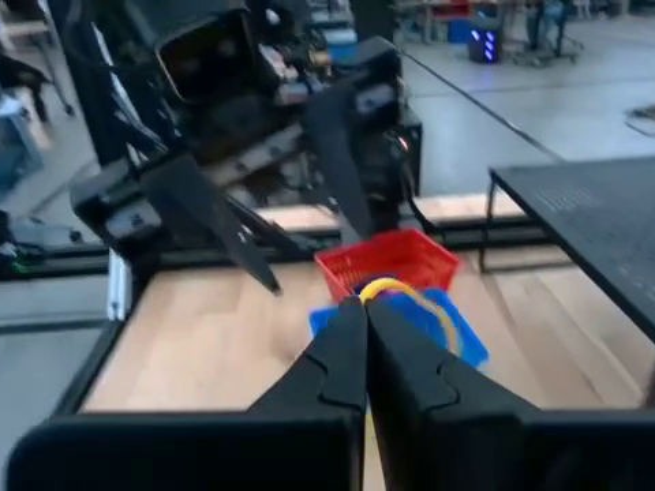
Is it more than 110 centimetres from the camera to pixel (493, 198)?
No.

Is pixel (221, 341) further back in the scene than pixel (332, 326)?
Yes.

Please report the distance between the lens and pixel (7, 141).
About 233.8 centimetres.

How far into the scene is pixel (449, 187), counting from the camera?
About 275.2 centimetres.

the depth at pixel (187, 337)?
About 54.3 centimetres.

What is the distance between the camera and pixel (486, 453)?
About 4.5 centimetres.

